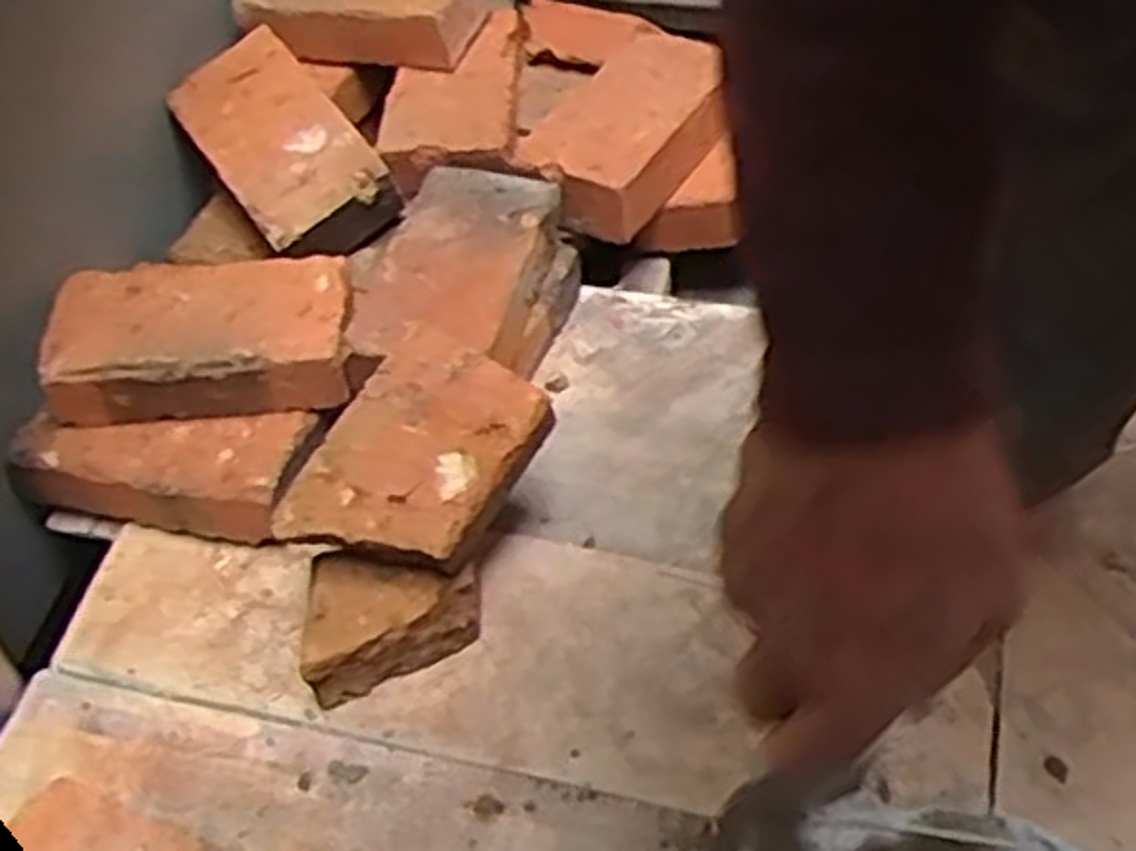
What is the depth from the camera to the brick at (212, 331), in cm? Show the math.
Edge pixels: (39, 350), (345, 329)
Real size across the line of sight ≈ 19.7 cm
Size in pixels = √((345 − 39)² + (350 − 329)²) = 307 px
Focal length ≈ 1210 px
Depth = focal length × real size / size in pixels = 1210 × 19.7 / 307 = 77.6 cm
